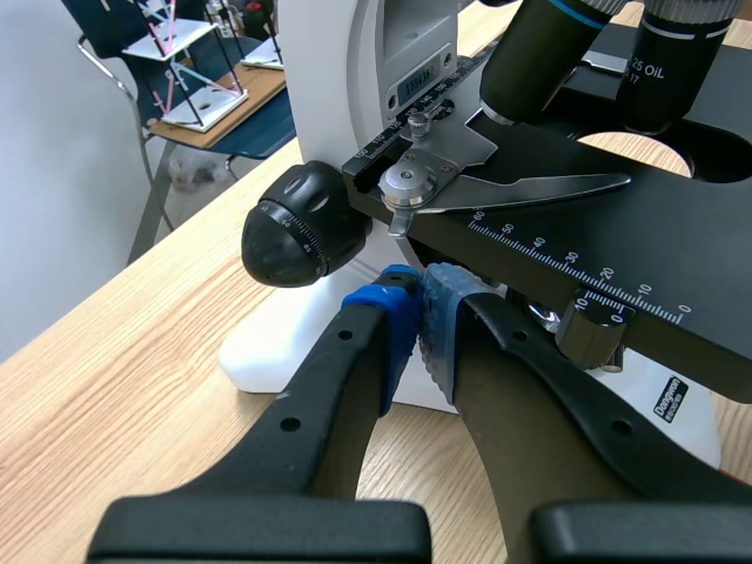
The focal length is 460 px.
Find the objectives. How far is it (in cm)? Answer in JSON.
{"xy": [534, 59], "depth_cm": 12.1}
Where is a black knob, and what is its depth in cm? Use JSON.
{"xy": [293, 227], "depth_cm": 20.8}
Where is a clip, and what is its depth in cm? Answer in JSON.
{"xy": [529, 190], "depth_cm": 14.3}
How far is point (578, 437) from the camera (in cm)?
6.8
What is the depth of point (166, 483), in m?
0.289
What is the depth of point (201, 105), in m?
1.092
